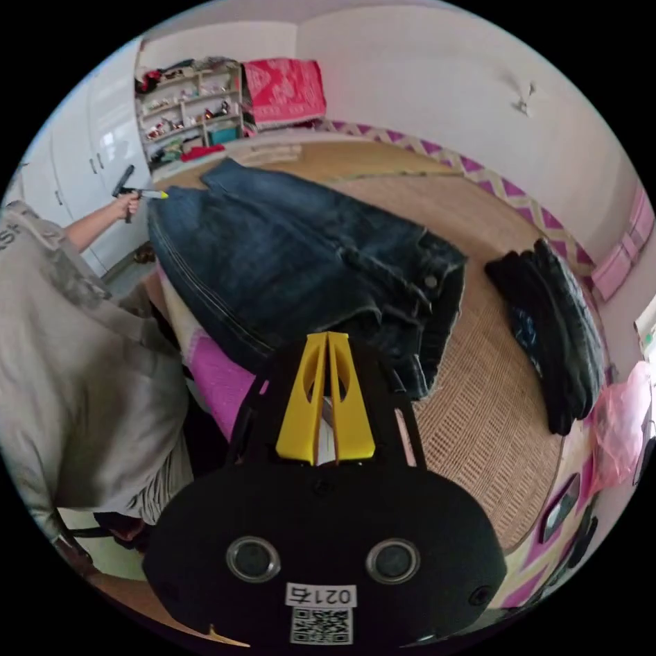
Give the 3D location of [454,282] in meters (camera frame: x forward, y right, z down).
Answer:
(0.346, 0.258, -0.095)

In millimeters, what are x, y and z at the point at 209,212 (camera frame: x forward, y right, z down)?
(498, -376, -369)

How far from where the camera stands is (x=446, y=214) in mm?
653

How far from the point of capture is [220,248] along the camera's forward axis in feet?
1.312

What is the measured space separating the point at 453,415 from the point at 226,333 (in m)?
0.403

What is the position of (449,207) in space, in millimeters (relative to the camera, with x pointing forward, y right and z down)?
(710, 559, -565)

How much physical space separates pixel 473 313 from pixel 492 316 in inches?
2.69

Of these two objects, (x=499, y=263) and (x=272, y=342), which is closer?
(x=272, y=342)

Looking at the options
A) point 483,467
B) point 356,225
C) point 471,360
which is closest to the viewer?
point 483,467

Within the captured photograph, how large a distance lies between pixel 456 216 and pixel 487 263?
36.6cm

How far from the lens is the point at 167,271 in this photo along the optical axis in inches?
14.97

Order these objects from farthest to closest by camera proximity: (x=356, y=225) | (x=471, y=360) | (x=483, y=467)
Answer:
(x=356, y=225)
(x=471, y=360)
(x=483, y=467)

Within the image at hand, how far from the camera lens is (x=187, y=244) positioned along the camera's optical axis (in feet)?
1.358

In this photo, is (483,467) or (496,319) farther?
(496,319)

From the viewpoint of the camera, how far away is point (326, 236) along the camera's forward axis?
44.5cm

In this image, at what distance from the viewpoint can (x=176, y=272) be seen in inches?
14.70

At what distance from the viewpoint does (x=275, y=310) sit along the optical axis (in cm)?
32.0

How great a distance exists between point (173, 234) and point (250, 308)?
427 mm

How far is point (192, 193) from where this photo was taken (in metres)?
0.592

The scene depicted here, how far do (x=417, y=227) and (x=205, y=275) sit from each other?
1.786ft

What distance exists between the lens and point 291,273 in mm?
368

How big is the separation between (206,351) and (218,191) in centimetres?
71.6

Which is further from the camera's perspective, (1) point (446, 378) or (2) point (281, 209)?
(2) point (281, 209)
